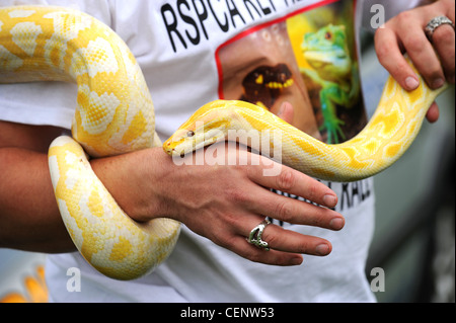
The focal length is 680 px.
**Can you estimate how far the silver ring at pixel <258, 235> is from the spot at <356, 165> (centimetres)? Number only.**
12.7

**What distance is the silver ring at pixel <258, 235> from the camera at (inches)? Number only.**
20.9

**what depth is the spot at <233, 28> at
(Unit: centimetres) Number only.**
63.6

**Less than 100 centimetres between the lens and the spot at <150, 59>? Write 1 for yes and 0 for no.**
1

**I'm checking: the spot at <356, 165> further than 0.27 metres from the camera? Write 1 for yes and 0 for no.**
1

